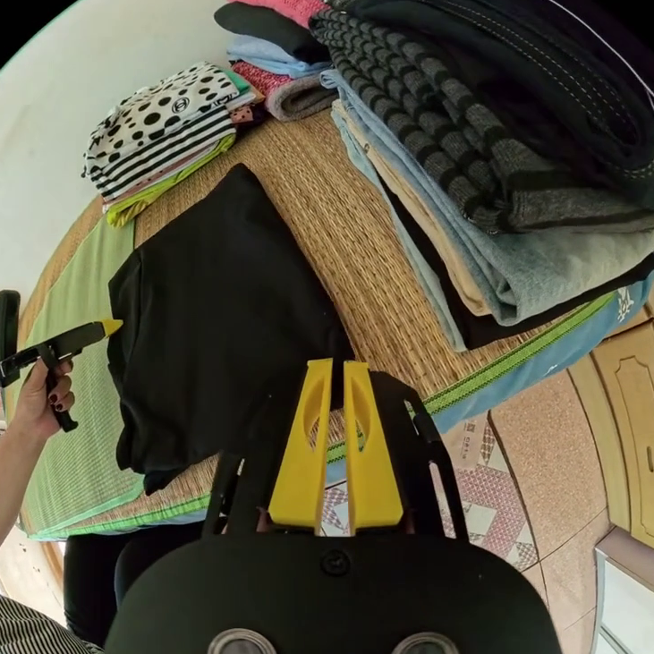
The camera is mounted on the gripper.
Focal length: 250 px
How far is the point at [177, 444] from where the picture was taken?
21.7 cm.
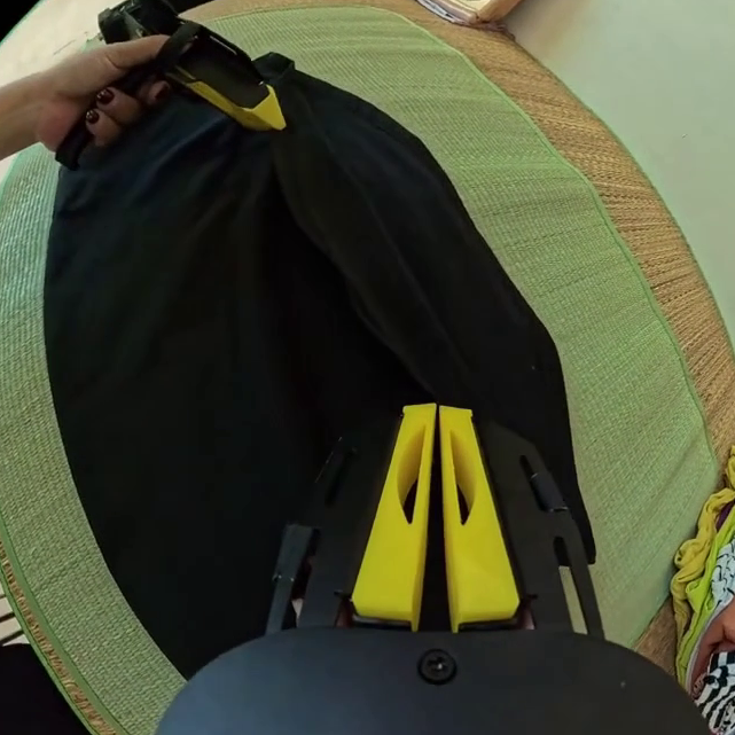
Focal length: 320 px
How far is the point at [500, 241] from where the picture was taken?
26.5 cm.
